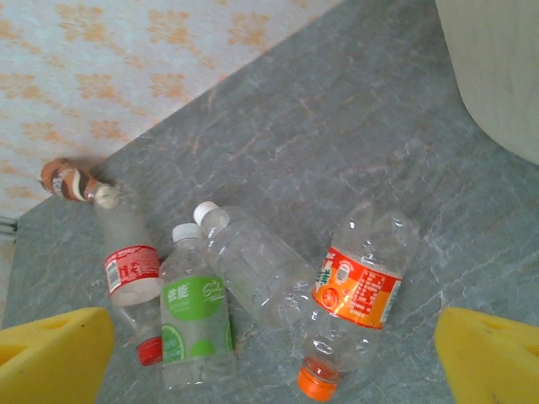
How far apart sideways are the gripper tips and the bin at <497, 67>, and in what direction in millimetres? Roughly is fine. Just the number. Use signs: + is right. 116
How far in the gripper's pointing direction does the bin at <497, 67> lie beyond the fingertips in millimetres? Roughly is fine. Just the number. 113
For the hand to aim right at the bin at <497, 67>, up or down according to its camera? up
